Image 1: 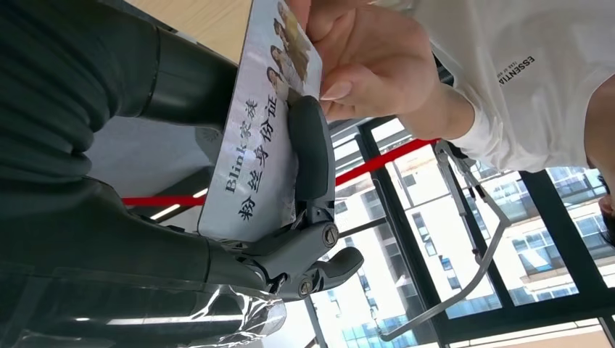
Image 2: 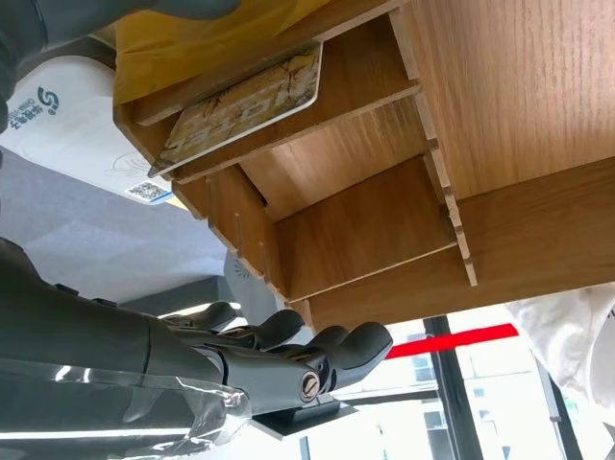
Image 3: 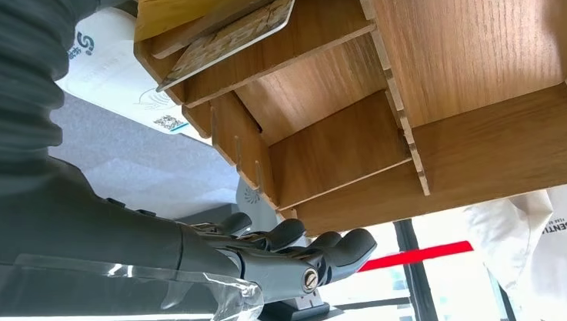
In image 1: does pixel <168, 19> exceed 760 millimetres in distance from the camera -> No.
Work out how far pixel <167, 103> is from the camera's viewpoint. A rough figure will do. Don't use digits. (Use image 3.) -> Two hundred fifty-seven millimetres.
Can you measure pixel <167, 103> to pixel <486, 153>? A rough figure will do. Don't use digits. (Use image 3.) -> Two hundred twenty-seven millimetres.
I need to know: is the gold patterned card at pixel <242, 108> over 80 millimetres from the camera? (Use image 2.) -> Yes.
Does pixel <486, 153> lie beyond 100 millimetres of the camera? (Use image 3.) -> Yes.
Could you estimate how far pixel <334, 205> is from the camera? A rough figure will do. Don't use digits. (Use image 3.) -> Two hundred forty-seven millimetres.
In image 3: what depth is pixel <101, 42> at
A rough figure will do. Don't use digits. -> One hundred ninety-eight millimetres.
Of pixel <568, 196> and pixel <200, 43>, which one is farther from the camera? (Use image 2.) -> Pixel <568, 196>.
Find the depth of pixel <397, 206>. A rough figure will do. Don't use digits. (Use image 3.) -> Two hundred twenty-four millimetres.
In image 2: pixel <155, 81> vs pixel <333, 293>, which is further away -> Pixel <333, 293>.
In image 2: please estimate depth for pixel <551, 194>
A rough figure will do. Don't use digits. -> Two hundred twenty-one millimetres.
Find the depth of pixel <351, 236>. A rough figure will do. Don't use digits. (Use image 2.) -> Two hundred twenty-seven millimetres.
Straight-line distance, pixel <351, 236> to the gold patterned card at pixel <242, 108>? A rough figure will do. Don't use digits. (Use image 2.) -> One hundred twenty-two millimetres.
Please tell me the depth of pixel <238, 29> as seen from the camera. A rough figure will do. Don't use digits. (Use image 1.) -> Four hundred sixty-seven millimetres.
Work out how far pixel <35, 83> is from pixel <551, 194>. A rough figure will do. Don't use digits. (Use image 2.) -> Two hundred fifty-nine millimetres.
